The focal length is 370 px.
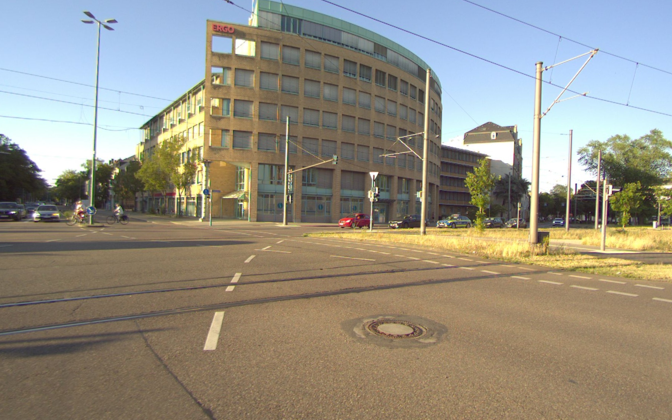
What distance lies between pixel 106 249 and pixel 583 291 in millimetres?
12495

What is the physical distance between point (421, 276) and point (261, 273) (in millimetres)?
3578

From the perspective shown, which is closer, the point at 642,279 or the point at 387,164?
the point at 642,279

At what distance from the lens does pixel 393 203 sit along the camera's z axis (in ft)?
184

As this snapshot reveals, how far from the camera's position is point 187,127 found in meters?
60.9

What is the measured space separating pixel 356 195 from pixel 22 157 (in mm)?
72932

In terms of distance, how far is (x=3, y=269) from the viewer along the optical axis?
24.2 ft

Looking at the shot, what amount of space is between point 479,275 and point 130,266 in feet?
26.2

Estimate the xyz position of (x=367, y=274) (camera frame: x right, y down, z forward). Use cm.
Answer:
(70, 140, 845)

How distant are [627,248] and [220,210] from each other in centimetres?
4743

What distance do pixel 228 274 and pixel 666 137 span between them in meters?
104

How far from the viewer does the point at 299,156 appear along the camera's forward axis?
46.5m

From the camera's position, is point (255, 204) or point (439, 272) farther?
point (255, 204)

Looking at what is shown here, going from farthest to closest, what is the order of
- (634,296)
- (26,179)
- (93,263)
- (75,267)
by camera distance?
(26,179), (93,263), (75,267), (634,296)

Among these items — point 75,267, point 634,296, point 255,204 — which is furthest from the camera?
point 255,204

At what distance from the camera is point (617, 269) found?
34.6 feet

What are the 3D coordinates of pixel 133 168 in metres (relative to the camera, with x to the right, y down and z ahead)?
(-38.19, -7.59, 69.68)

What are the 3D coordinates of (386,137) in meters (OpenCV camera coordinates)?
(7.25, -10.17, 54.48)

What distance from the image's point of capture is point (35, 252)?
400 inches

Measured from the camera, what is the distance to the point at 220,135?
1717 inches

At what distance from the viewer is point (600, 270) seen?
34.4 ft

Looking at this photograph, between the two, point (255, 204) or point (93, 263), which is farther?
point (255, 204)

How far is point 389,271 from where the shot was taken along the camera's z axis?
8903mm
